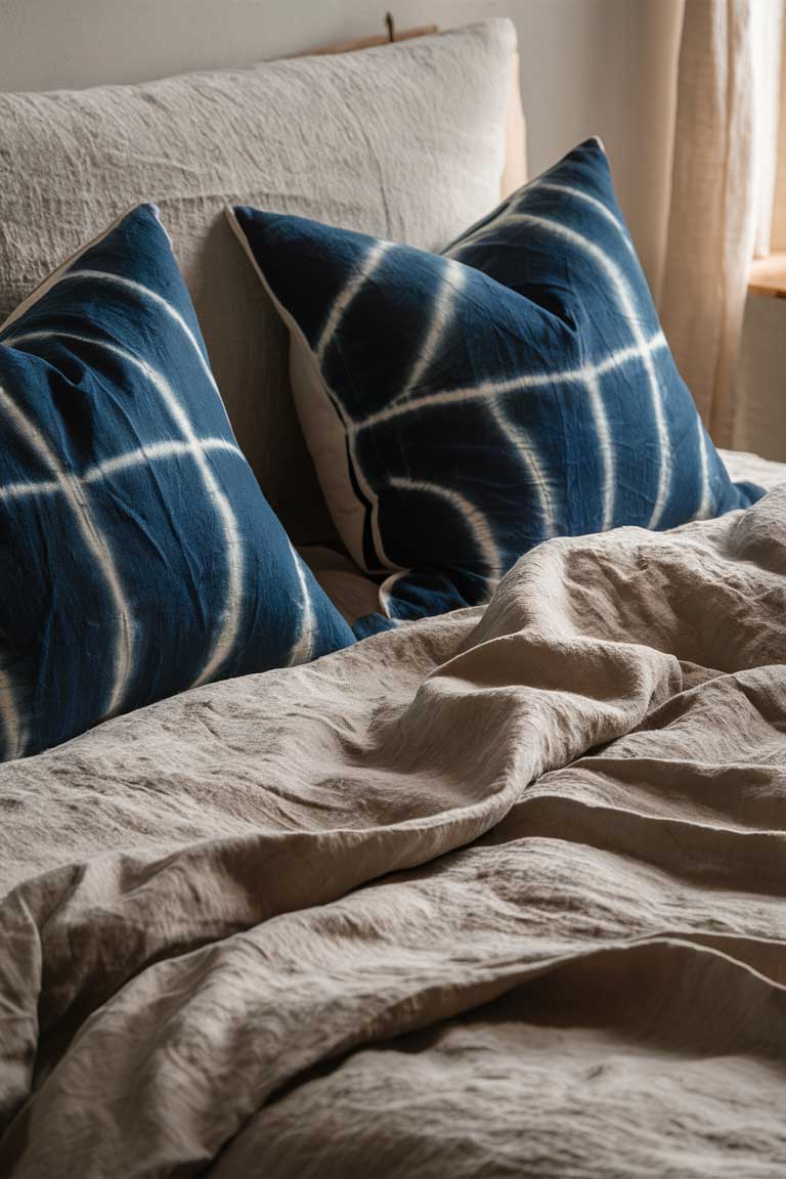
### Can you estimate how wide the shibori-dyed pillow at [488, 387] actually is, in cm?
53 centimeters

